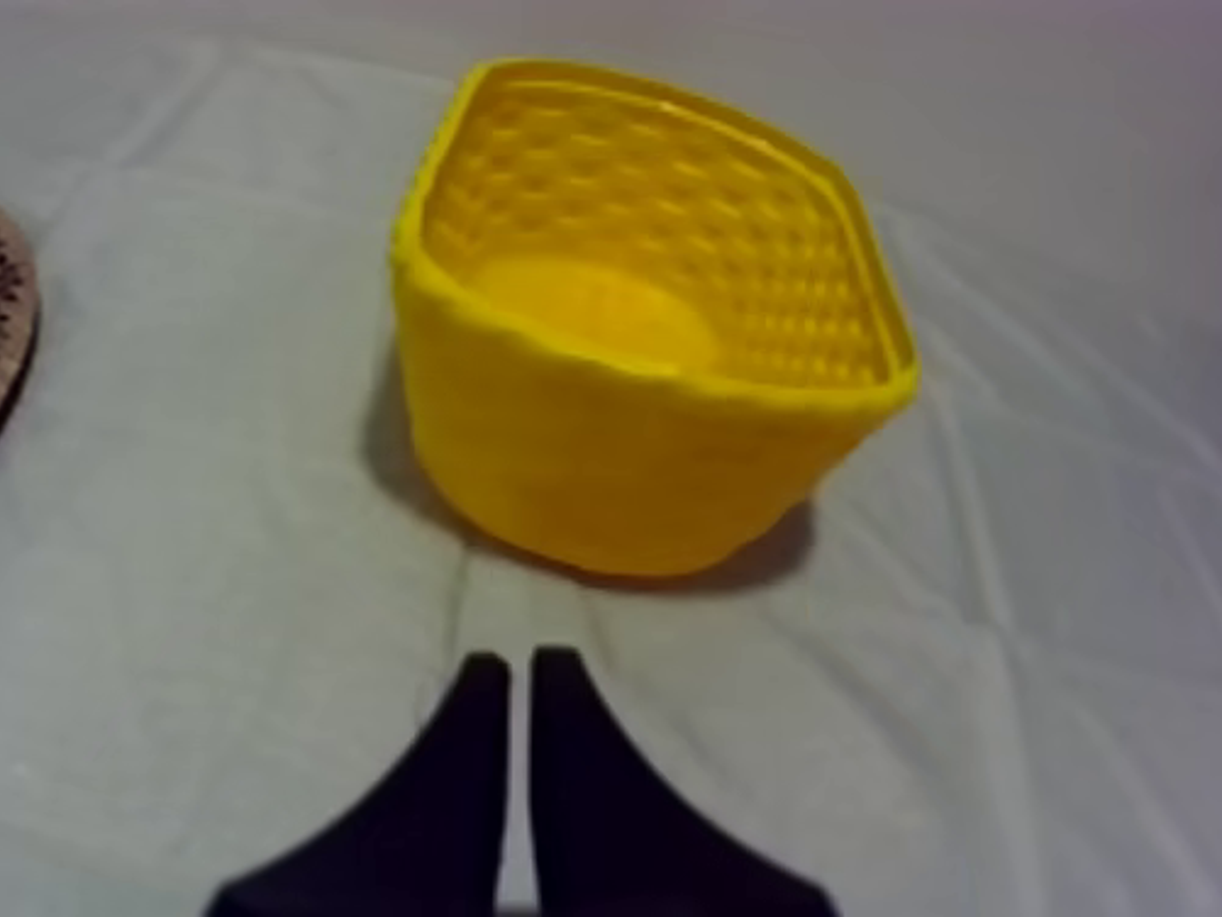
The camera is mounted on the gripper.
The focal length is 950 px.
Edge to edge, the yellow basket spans 15.9 centimetres.
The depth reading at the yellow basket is 27.1 centimetres.
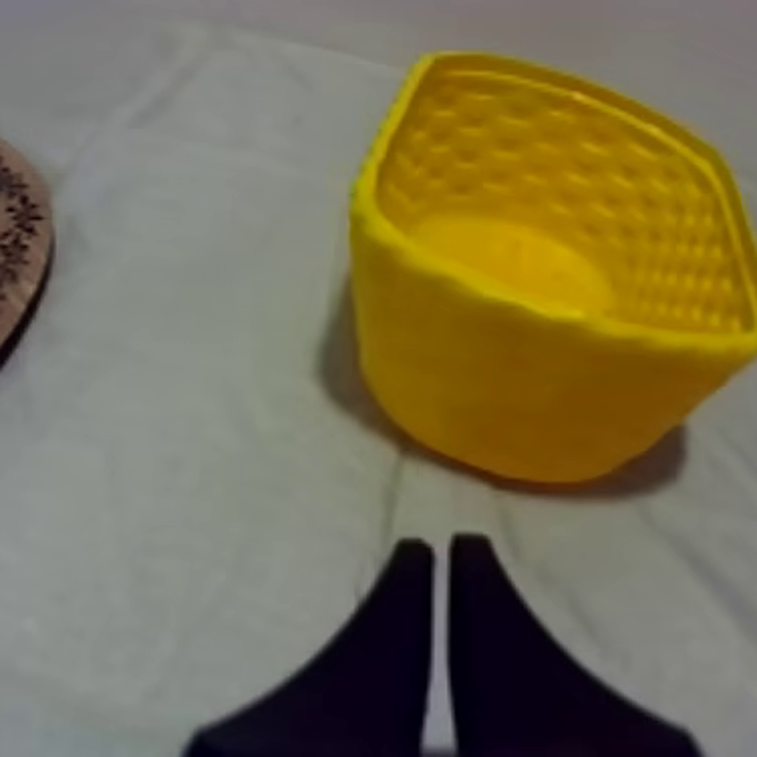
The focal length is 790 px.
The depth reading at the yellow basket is 26.8 centimetres.
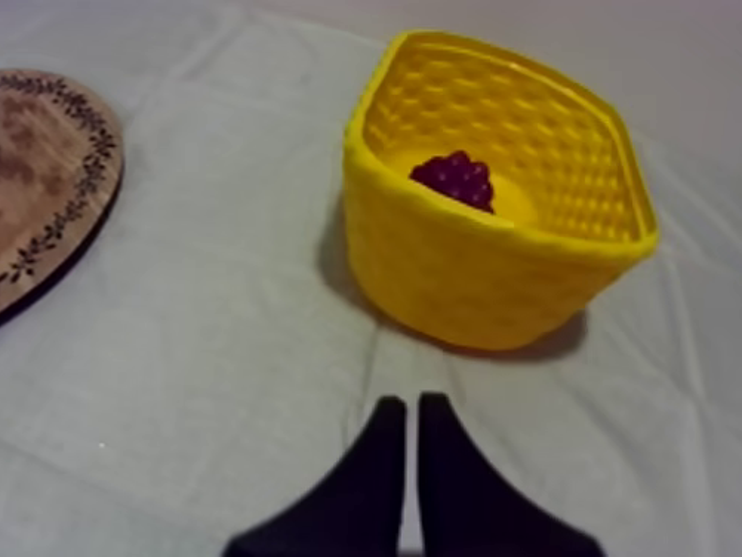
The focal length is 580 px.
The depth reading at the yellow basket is 28.5 centimetres.
